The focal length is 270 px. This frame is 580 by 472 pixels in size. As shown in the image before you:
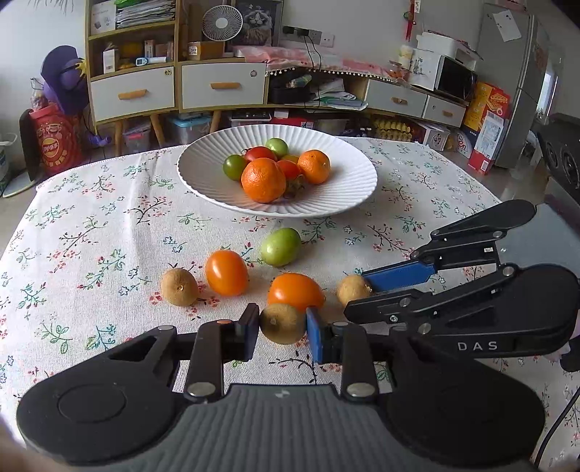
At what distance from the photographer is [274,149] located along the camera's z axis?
29.8cm

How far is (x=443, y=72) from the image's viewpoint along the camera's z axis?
113.6cm

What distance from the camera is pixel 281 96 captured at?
1.06 m

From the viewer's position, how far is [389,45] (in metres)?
1.21

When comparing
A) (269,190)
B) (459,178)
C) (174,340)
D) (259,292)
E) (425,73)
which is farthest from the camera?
(425,73)

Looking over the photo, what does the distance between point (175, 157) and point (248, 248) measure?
20.7 centimetres

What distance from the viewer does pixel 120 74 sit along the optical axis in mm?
745

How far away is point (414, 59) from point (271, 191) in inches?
68.87

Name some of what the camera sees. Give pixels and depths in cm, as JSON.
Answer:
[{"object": "floral tablecloth", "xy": [91, 236], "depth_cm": 21.6}, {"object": "orange tomato", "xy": [295, 291], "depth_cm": 17.1}, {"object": "brown kiwi-like fruit", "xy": [282, 324], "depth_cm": 14.7}]

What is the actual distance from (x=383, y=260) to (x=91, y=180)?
36.7 cm

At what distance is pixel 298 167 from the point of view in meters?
0.26

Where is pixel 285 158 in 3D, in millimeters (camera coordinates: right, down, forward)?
(4, -100, 291)

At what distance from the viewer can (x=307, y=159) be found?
10.46 inches

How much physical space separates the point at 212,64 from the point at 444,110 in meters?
1.44

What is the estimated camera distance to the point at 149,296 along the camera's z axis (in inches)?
7.13

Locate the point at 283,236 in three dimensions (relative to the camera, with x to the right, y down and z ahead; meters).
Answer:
(0.001, -0.009, 0.207)

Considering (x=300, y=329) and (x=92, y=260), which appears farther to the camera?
(x=92, y=260)

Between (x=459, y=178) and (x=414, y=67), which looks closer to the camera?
(x=459, y=178)
